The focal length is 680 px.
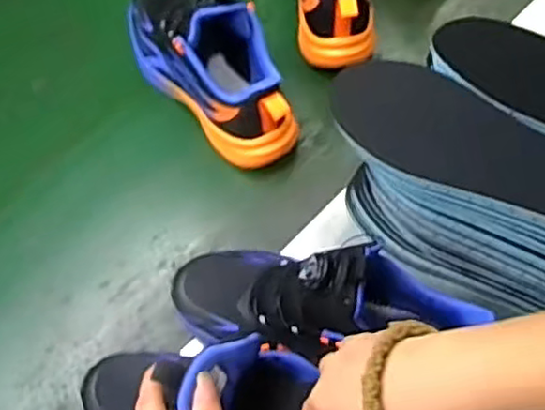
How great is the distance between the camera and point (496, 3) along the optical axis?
777 mm

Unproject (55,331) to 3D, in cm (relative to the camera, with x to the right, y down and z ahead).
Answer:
(-20.1, 11.7, 63.0)

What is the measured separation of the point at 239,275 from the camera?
55.8cm

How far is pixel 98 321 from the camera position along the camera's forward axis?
63.1 cm

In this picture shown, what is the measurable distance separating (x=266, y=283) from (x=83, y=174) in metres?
0.28

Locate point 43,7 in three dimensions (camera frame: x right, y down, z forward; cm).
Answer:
(-27.6, -23.7, 83.8)

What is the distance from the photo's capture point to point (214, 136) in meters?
0.69

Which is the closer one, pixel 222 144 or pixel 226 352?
pixel 226 352

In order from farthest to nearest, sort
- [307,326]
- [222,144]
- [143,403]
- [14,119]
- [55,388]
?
[14,119]
[222,144]
[55,388]
[307,326]
[143,403]

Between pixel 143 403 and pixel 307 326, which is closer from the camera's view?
pixel 143 403

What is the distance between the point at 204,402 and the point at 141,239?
28.0cm

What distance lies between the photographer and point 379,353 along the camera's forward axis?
0.36 m

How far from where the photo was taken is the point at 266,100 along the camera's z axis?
600mm

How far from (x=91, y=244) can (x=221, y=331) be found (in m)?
0.20

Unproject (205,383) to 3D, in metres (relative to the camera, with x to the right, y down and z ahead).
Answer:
(-0.042, 0.113, 0.426)

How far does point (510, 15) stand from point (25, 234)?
0.57 m

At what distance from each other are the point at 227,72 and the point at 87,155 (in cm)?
17.2

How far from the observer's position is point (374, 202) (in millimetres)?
599

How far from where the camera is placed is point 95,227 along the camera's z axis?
0.68 metres

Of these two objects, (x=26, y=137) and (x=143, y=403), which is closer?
(x=143, y=403)

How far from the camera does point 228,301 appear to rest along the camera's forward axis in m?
0.55

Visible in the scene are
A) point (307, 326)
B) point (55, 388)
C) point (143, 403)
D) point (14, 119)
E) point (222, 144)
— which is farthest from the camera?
point (14, 119)

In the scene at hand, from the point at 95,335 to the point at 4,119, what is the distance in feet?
0.92
